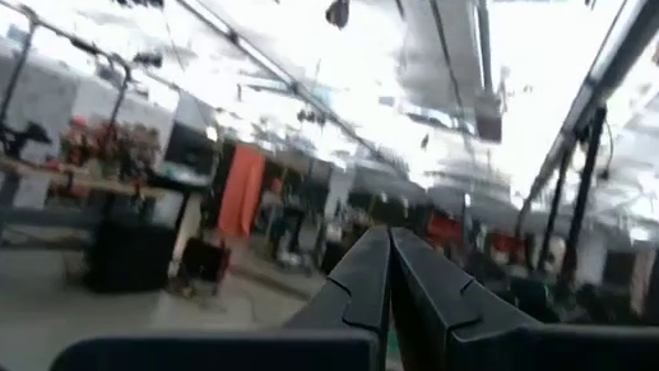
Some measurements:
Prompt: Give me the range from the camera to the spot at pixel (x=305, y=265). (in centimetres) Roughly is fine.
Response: I'd estimate 520 cm.

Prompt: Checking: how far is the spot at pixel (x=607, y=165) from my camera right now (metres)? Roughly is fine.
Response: It's 4.24 m away.

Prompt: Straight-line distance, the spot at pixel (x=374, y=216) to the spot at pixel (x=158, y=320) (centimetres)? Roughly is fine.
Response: 268 cm or so.

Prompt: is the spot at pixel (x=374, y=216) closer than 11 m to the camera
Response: Yes.

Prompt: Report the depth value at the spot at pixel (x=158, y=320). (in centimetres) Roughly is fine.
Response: The depth is 316 cm.

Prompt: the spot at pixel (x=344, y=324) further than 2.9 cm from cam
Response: Yes.

